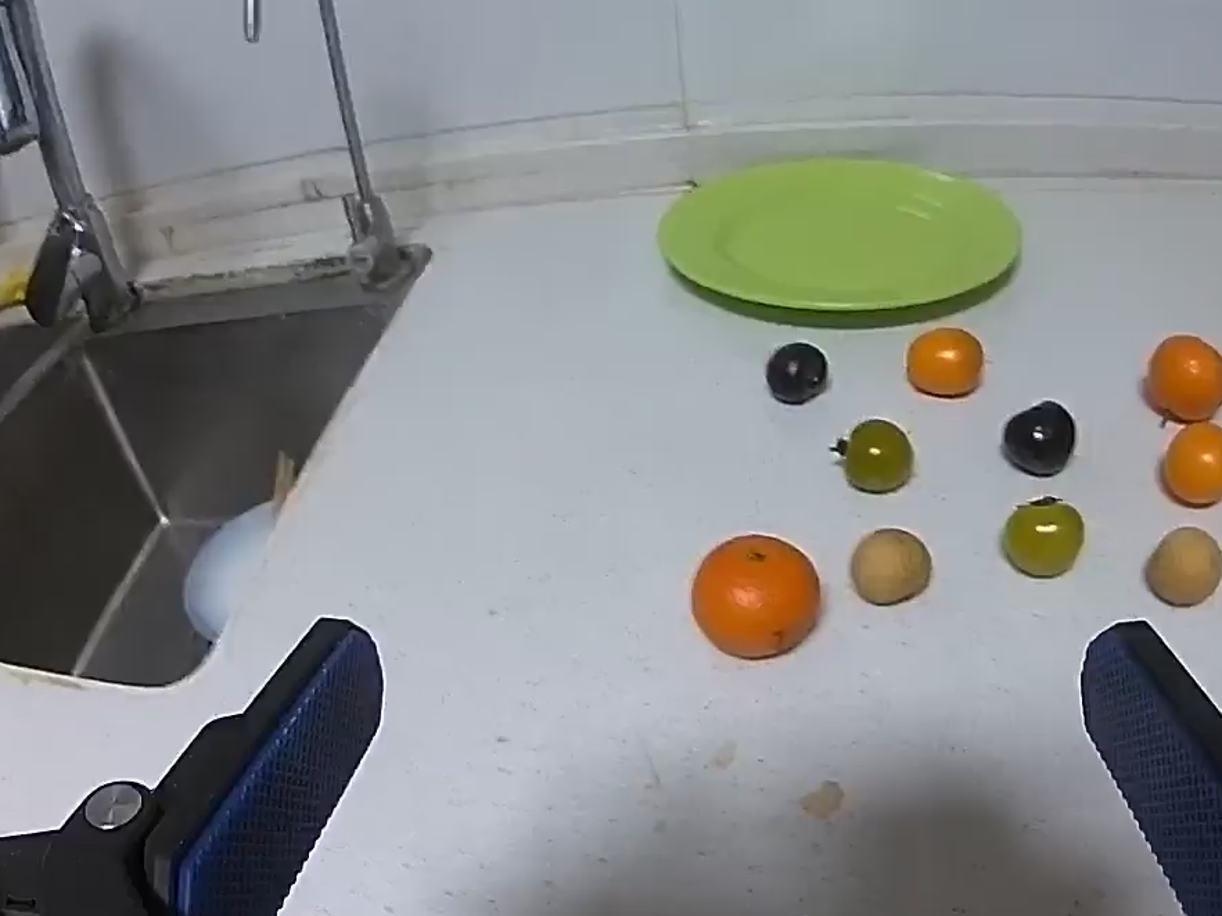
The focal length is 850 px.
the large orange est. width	1.7 inches.
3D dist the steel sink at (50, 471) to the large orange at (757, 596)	23.8 inches.
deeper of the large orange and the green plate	The green plate.
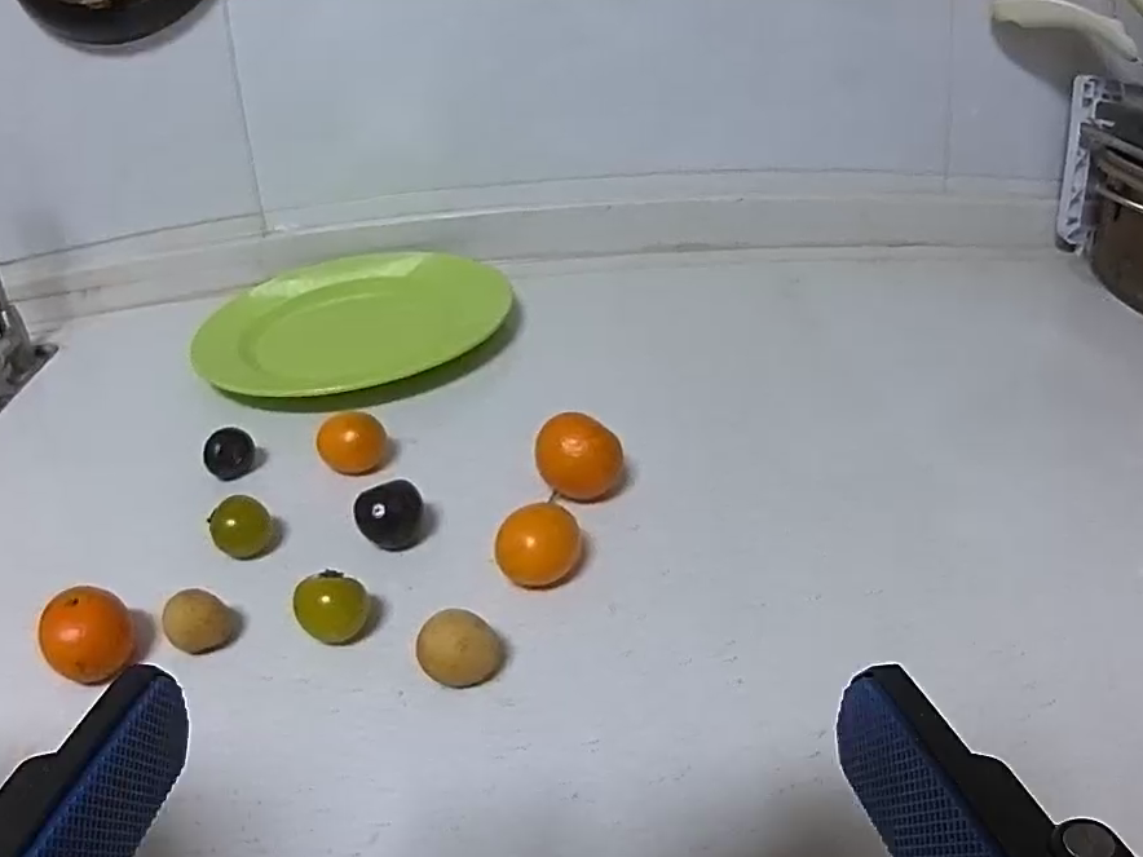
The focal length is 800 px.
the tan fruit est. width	1.2 inches.
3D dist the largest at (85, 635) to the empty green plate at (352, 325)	12.5 inches.
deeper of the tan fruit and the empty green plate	The empty green plate.
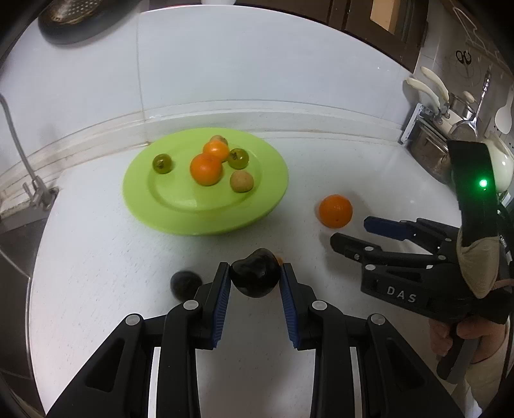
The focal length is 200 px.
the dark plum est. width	1.2 inches.
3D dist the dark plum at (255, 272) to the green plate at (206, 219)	4.4 inches.
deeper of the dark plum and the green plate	The green plate.
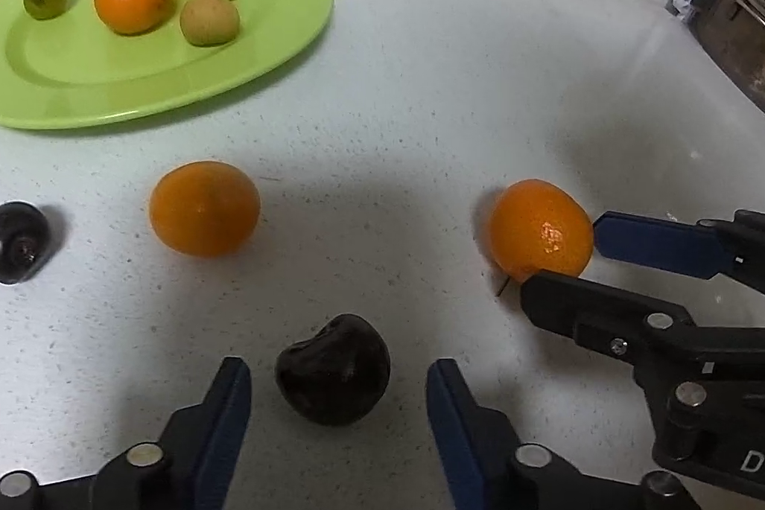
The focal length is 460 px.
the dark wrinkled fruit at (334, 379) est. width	1.2 inches.
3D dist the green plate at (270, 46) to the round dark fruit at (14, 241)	5.4 inches.
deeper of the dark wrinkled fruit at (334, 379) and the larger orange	The larger orange.
